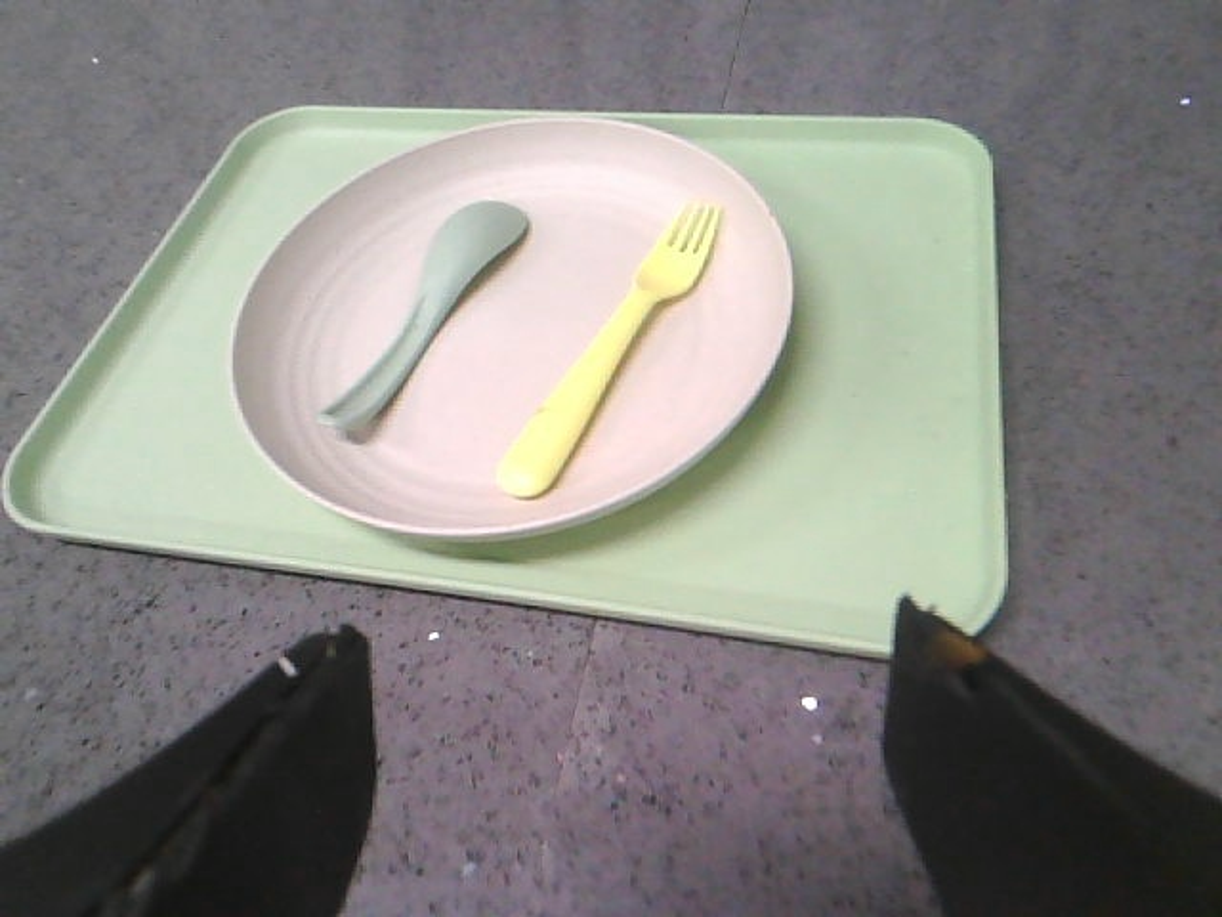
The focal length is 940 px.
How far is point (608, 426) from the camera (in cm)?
36.5
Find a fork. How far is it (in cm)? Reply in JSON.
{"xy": [676, 258], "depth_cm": 40.8}
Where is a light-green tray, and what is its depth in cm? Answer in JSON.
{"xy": [854, 495], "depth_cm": 33.4}
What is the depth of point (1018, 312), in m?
0.38
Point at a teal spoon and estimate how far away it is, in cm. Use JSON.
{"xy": [482, 230], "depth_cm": 42.1}
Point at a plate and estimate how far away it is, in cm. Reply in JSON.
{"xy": [600, 182], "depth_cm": 44.2}
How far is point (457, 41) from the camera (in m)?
0.56
